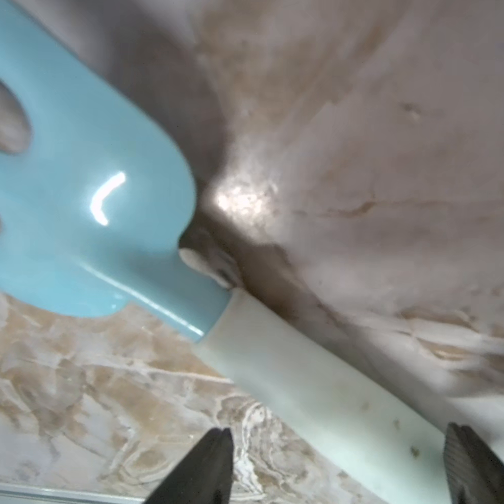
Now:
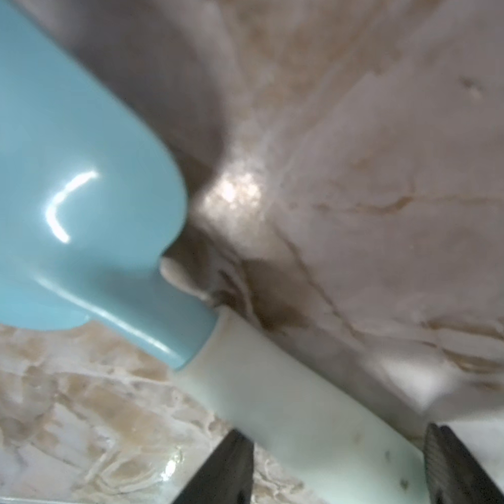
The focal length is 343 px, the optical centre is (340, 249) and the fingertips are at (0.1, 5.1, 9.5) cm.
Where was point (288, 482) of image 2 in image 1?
[291, 471]
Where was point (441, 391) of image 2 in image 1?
[421, 378]
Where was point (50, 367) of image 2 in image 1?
[79, 360]
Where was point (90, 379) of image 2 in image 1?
[113, 371]
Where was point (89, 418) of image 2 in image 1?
[112, 408]
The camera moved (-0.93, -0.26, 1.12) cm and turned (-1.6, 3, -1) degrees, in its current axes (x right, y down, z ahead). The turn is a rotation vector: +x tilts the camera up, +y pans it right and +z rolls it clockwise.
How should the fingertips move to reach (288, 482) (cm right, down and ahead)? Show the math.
In image 1: (291, 471)
Lens distortion: small
Corrected for the turn = (291, 471) rotated by (1.6, -3, 1) degrees = (270, 459)
Parallax in y = 459 - 482 = -23 px
Pixels from centre = 459 - 249 = 210 px
Depth = (focal length · move down - pixels from centre · move ahead) / parallax = (343 · (-0.26) - 210 · 1.12) / (-23) = (-89.18 - 235.2) / (-23) = -324.38 / (-23) = 14.1 cm
Right of the camera ≈ -2.2 cm
Down from the camera ≈ 8.9 cm
Offset = (right, down, depth) - fingertips = (-2.2, 8.9, 14.1) - (0.1, 5.1, 9.5) = (-2.3, 3.8, 4.6) cm
Between the fingers? no
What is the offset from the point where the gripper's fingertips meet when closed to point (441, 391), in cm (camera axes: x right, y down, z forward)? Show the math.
In image 1: (421, 378)
Lens distortion: small
Corrected for the turn = (421, 378) rotated by (1.6, -3, 1) degrees = (399, 367)
Parallax in x = 399 - 441 = -42 px
Pixels from centre = 399 - 340 = 59 px
Depth = (focal length · move right - pixels from centre · move ahead) / parallax = (343 · (-0.93) - 59 · 1.12) / (-42) = (-318.99 - 66.08) / (-42) = -385.07 / (-42) = 9.2 cm
Right of the camera ≈ 2.7 cm
Down from the camera ≈ 3.5 cm
Offset = (right, down, depth) - fingertips = (2.7, 3.5, 9.2) - (0.1, 5.1, 9.5) = (2.6, -1.6, -0.3) cm
Between the fingers? maybe
